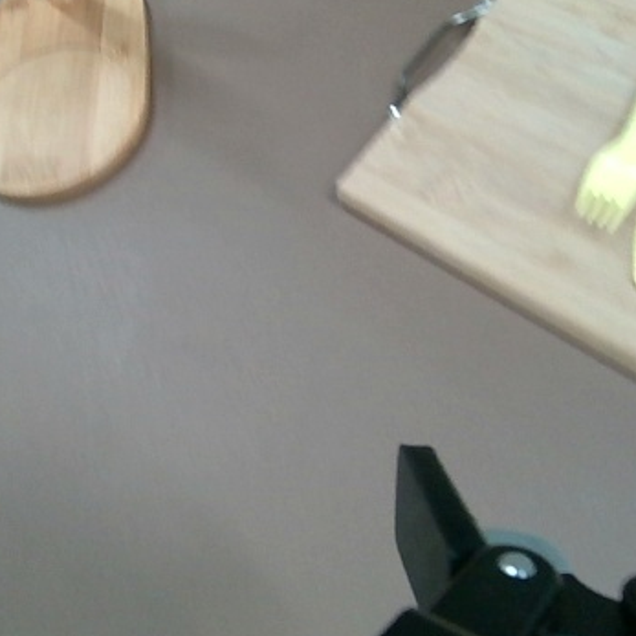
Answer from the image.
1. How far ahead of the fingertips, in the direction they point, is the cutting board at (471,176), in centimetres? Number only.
23.3
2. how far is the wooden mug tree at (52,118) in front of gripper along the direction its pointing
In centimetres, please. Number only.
32.9
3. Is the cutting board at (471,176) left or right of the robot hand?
right
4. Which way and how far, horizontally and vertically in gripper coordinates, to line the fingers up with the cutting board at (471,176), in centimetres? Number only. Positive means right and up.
[14.2, 6.4]
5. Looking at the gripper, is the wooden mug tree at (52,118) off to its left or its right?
left
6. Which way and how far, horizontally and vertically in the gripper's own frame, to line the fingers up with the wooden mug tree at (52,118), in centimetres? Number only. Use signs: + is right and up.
[-11.2, 10.1]
